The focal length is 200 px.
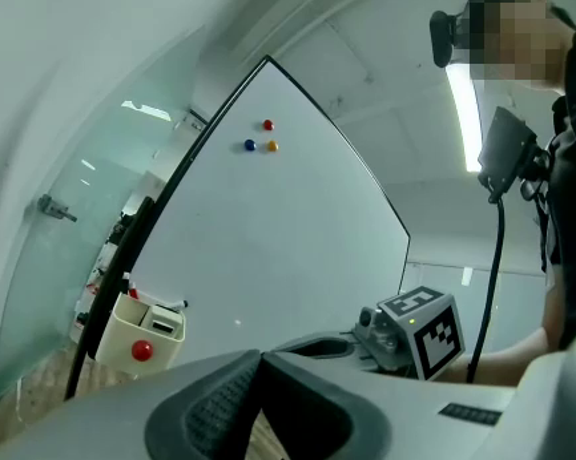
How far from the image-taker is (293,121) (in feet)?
1.825

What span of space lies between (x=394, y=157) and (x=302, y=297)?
3.187 meters

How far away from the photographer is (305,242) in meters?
0.553

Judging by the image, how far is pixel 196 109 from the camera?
65.31 inches

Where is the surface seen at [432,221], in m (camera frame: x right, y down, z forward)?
(2.356, -0.181, 2.988)

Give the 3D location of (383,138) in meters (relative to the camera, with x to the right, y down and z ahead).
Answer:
(1.389, -1.317, 2.724)

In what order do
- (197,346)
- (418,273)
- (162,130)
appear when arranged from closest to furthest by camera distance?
1. (197,346)
2. (162,130)
3. (418,273)

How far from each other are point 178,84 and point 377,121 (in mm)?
2386

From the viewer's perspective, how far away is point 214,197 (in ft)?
1.303

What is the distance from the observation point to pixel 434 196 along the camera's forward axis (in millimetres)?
3082

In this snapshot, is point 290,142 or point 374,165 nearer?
point 290,142

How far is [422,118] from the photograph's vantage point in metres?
2.189

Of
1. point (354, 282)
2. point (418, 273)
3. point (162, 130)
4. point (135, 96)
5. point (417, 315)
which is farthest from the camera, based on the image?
point (418, 273)

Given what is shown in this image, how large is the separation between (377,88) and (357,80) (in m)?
0.242

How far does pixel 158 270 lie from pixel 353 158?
28.62 inches

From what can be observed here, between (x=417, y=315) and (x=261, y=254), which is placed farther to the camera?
(x=261, y=254)

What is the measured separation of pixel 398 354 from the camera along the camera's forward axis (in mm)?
149

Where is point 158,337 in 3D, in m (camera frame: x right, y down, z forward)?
(-0.181, 0.152, 0.224)

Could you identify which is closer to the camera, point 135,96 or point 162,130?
point 135,96

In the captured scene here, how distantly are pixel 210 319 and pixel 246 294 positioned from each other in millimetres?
98

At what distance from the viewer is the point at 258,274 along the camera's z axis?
1.485 ft

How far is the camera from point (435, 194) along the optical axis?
120.76 inches

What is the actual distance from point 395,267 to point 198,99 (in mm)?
2136
